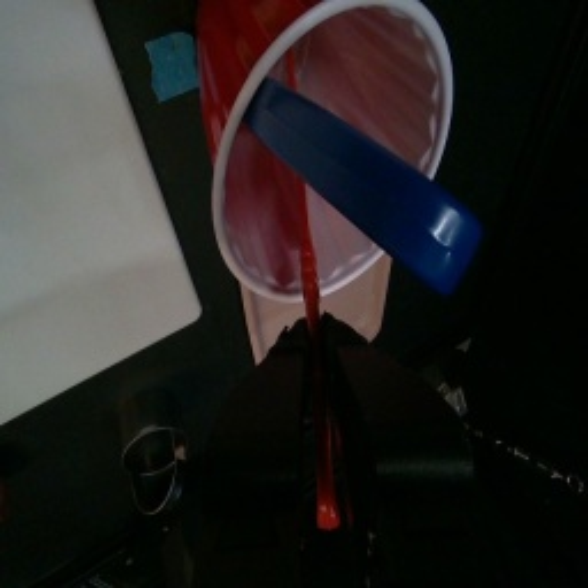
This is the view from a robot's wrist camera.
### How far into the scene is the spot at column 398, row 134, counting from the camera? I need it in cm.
about 16.8 cm

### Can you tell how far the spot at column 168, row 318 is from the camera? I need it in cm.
about 29.7 cm

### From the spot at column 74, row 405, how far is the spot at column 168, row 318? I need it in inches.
about 4.0 in

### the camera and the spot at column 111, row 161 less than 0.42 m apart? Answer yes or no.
yes

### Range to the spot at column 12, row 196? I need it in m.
about 0.198 m

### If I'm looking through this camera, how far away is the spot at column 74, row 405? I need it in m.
about 0.303 m

